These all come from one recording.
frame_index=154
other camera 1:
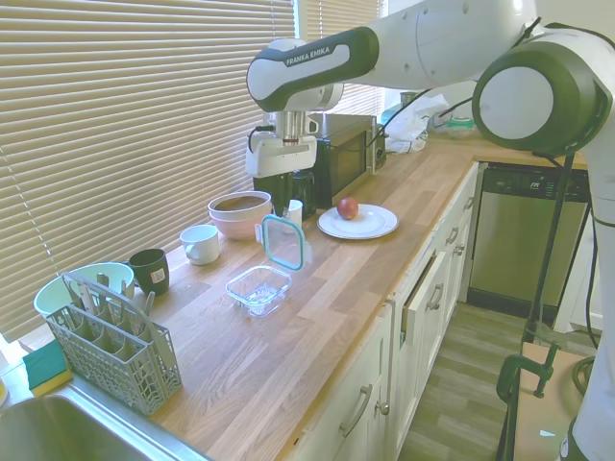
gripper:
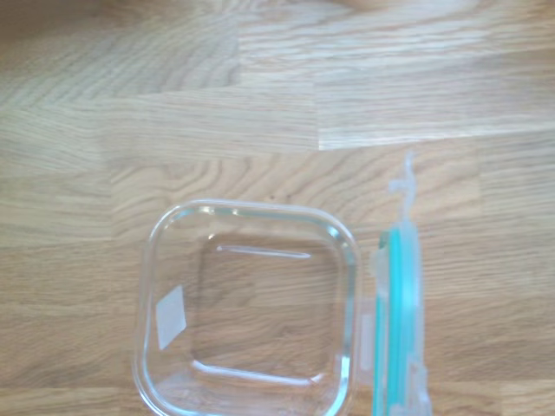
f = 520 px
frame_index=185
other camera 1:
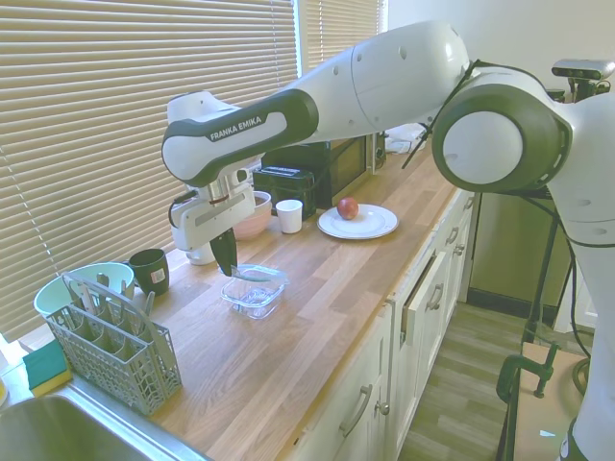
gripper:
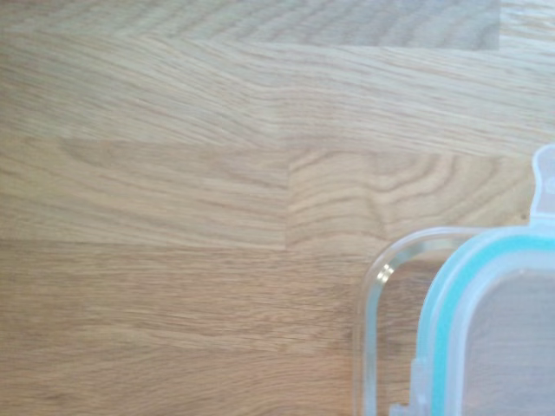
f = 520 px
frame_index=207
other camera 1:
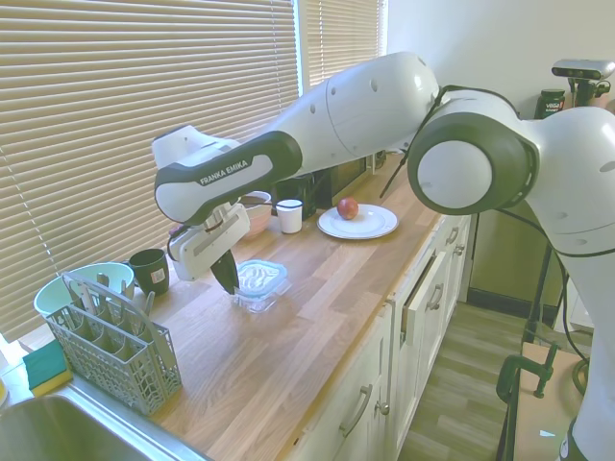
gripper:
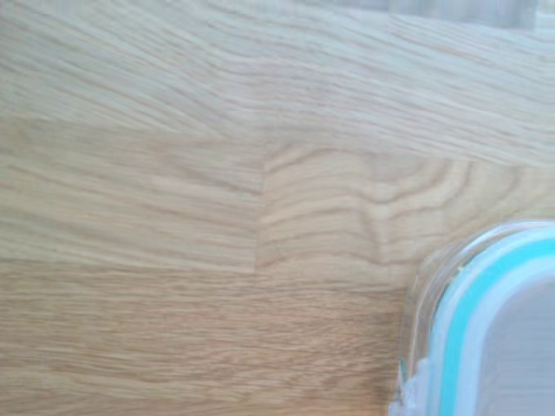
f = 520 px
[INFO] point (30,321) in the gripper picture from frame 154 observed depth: 37.3 centimeters
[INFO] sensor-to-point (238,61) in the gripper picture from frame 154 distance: 36.3 centimeters
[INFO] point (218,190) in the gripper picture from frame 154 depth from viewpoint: 35.8 centimeters
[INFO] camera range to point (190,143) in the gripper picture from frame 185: 25.5 centimeters
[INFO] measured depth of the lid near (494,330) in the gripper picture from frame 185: 25.7 centimeters
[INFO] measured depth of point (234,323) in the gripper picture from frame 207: 20.2 centimeters
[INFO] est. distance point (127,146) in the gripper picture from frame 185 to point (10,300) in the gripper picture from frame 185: 9.4 centimeters
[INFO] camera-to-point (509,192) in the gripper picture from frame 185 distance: 25.6 centimeters
